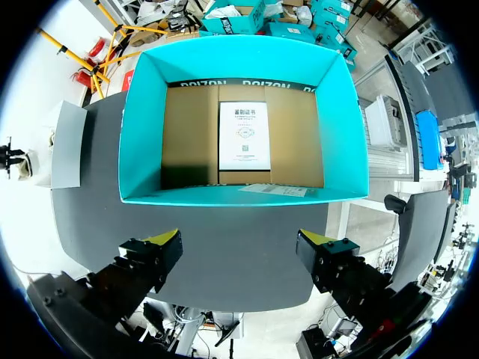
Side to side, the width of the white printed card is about 112 mm.
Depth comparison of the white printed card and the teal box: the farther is the white printed card.
